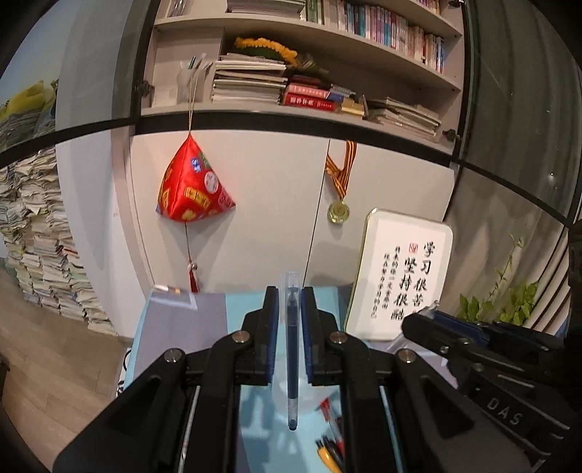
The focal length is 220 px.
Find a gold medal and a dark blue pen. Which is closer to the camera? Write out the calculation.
Gold medal: at (338, 212), depth ≈ 62.4 cm
Dark blue pen: at (291, 321), depth ≈ 11.6 cm
Depths: 11.6 < 62.4
Answer: dark blue pen
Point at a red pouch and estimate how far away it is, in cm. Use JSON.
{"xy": [192, 193], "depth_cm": 40.2}
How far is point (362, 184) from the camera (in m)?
0.607
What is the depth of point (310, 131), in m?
0.525
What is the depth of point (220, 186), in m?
0.475
